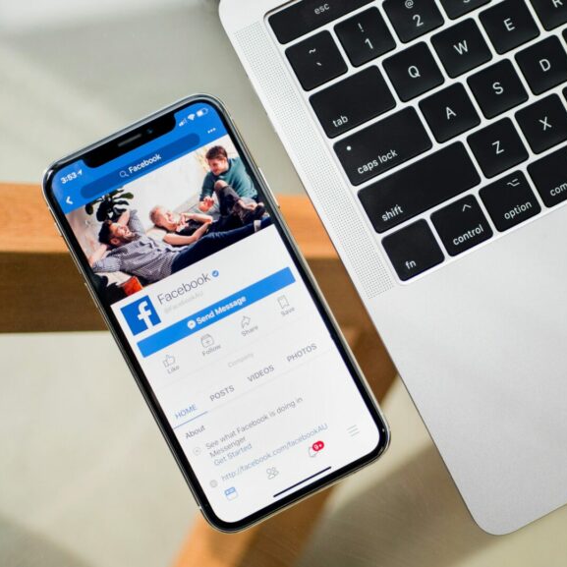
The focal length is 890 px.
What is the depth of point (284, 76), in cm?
30.7
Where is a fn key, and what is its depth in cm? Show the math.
Pixel: (413, 250)
Edges: (394, 268), (431, 232)
Size in pixels = sqrt((431 - 394)**2 + (268 - 232)**2) = 52 px
Real size ~ 1.8 cm
Depth = focal length * real size / size in pixels = 890 * 1.8 / 52 = 30.8 cm
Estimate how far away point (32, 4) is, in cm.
41.6
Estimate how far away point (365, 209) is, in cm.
30.7
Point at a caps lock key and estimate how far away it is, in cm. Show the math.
Pixel: (382, 146)
Edges: (341, 166), (423, 126)
Size in pixels = sqrt((423 - 341)**2 + (166 - 126)**2) = 91 px
Real size ~ 3.2 cm
Depth = focal length * real size / size in pixels = 890 * 3.2 / 91 = 31.3 cm
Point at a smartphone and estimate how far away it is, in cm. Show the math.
Pixel: (215, 312)
Edges: (122, 131), (307, 493)
Size in pixels = sqrt((307 - 122)**2 + (493 - 131)**2) = 407 px
Real size ~ 15.1 cm
Depth = focal length * real size / size in pixels = 890 * 15.1 / 407 = 33.0 cm
